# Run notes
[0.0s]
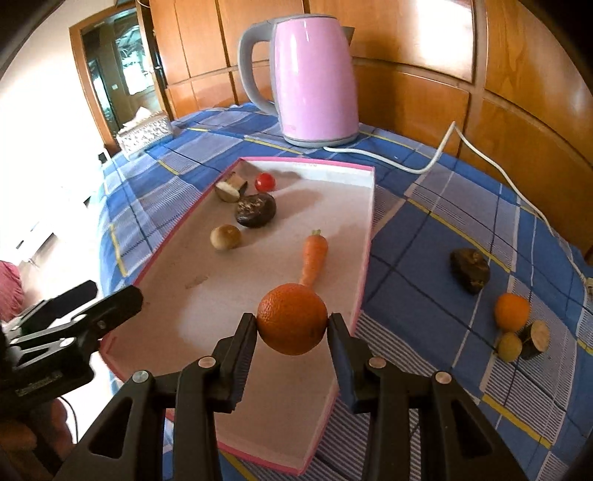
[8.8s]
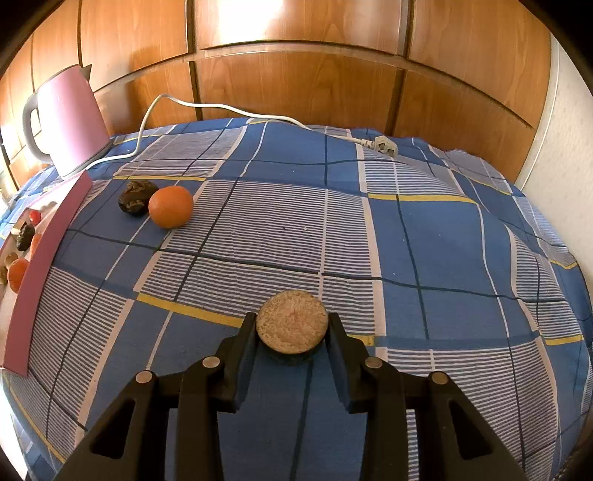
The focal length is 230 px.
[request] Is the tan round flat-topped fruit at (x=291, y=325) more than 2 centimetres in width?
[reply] Yes
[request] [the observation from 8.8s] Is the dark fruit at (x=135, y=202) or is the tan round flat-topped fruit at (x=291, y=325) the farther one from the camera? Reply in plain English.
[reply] Given the dark fruit at (x=135, y=202) and the tan round flat-topped fruit at (x=291, y=325), the farther one from the lens is the dark fruit.
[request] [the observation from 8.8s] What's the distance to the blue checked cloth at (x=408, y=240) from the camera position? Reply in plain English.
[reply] Relative to the camera, the blue checked cloth at (x=408, y=240) sits at a depth of 18.0 centimetres.
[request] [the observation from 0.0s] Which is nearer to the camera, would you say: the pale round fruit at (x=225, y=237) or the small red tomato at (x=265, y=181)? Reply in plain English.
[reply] Measured from the camera, the closer of the pale round fruit at (x=225, y=237) and the small red tomato at (x=265, y=181) is the pale round fruit.
